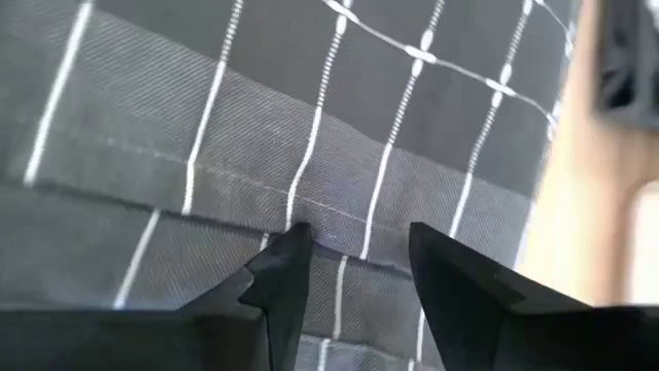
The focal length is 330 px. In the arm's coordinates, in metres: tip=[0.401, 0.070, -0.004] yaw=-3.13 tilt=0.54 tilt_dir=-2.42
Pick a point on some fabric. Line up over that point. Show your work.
Fabric: pixel (216, 120)
Where the gripper would land: (354, 240)
Offset right in the image ≈ -0.046 m
Offset up in the image ≈ 0.038 m
Image right, in the arm's axes = (cos(yaw), sin(yaw)) = (cos(-3.13), sin(-3.13)) = (-1.000, -0.012)
Image up, in the arm's axes = (-sin(yaw), cos(yaw)) = (0.012, -1.000)
Move = offset right * image right + offset up * image up = -0.046 * (-1.000, -0.012) + 0.038 * (0.012, -1.000) = (0.046, -0.037) m
Goal = tip + move = (0.401, 0.070) + (0.046, -0.037) = (0.447, 0.033) m
Distance to move = sqrt(0.046^2 + (-0.037)^2) = 0.059 m
Lined up to begin with (within 0.02 m)? 0.059 >= 0.02, so no
